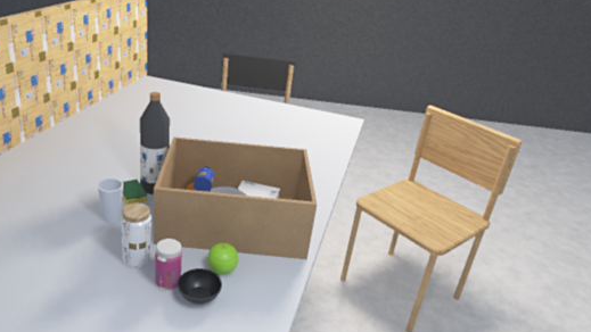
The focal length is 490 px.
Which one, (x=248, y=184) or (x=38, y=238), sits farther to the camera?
(x=248, y=184)

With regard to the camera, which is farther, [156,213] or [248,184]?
[248,184]

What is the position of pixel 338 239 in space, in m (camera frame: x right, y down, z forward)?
(0.231, 0.406, 2.782)

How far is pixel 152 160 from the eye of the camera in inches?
54.36

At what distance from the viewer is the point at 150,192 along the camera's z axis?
4.700ft

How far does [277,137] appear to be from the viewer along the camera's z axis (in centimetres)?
191.6

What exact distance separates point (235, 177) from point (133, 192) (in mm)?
310

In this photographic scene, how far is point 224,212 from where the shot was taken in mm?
1200

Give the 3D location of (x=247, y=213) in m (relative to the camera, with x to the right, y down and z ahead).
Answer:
(-0.119, 0.118, 1.205)

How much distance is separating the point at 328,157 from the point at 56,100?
1.04m

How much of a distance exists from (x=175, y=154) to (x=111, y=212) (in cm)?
27.2

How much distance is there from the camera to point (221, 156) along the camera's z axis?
4.754 feet

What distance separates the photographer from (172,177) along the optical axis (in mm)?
1409

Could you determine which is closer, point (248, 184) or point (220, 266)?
point (220, 266)

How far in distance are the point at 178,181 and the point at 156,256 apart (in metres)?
0.45

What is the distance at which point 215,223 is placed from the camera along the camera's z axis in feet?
3.99

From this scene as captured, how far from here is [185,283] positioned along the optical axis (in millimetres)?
1109
